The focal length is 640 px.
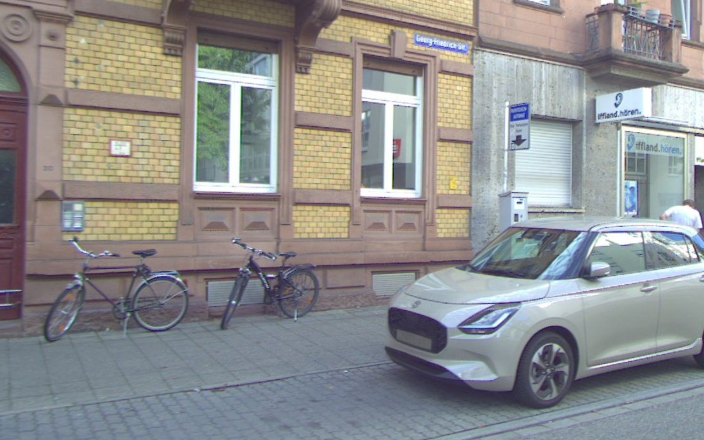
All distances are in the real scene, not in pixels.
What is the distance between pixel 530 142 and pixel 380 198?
3513mm

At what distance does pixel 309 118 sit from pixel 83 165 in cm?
306

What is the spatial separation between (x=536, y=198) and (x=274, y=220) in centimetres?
529

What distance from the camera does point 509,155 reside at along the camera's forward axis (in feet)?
35.9

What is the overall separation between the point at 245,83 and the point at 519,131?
4420 mm

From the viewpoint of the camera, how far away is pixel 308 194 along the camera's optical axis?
922cm

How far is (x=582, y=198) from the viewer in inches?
470

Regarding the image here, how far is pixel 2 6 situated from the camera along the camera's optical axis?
7.39m

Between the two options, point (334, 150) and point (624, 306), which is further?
point (334, 150)

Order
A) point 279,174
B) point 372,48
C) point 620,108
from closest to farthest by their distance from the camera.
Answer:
point 279,174
point 372,48
point 620,108

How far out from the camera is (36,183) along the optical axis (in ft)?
24.8

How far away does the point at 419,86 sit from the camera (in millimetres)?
10306

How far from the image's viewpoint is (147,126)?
26.9 ft

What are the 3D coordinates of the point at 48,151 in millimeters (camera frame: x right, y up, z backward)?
(-3520, 775, -7634)

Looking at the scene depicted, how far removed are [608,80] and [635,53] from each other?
802 millimetres

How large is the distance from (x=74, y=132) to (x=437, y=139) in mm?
5364

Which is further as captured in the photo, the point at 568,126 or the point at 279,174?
the point at 568,126

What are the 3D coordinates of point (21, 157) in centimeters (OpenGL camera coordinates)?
(-380, 70, -759)

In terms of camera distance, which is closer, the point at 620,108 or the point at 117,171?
the point at 117,171

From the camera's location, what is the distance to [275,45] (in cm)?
904

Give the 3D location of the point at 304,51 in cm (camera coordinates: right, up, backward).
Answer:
(-68, 231, -907)

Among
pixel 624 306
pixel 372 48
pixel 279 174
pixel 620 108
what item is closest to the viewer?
pixel 624 306

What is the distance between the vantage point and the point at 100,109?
7.92 meters
